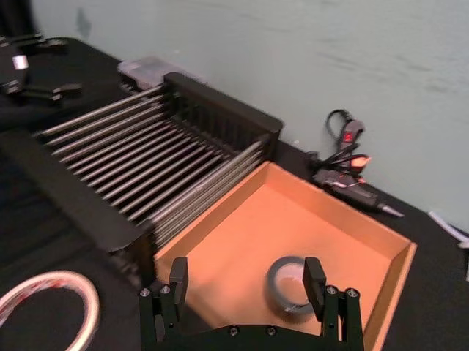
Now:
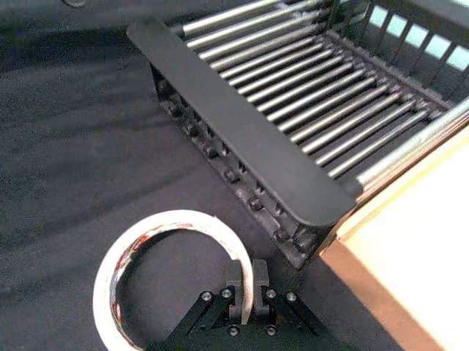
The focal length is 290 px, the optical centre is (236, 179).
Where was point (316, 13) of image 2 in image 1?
[159, 106]
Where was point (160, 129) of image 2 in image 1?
[36, 206]
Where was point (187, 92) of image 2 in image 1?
[41, 182]
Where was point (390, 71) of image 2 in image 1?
[213, 141]
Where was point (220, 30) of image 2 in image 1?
[79, 128]
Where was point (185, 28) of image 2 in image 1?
[44, 132]
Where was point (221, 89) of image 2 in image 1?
[66, 177]
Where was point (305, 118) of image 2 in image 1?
[151, 182]
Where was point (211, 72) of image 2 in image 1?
[59, 164]
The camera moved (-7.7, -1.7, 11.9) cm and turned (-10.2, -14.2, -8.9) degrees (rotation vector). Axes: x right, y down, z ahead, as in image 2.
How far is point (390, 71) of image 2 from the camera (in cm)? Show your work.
In image 1: (213, 141)
Lens distortion: small
Without the rotation = (213, 141) rotated by (10.2, 14.2, 8.9) degrees = (297, 88)
Parallax in x = 297 - 390 = -93 px
Pixels from centre = 297 - 236 = 61 px
Depth = (focal length * move right - pixels from centre * move ahead) / parallax = (290 * (-7.7) - 61 * 11.9) / (-93) = (-2233 - 725.9) / (-93) = -2958.9 / (-93) = 31.8 cm
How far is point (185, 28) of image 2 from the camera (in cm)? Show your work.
In image 1: (44, 132)
Lens distortion: small
Without the rotation = (44, 132) rotated by (10.2, 14.2, 8.9) degrees = (140, 63)
Parallax in x = 140 - 185 = -45 px
Pixels from centre = 140 - 236 = -96 px
Depth = (focal length * move right - pixels from centre * move ahead) / parallax = (290 * (-7.7) - (-96) * 11.9) / (-45) = (-2233 - (-1142.4)) / (-45) = -1090.6 / (-45) = 24.2 cm
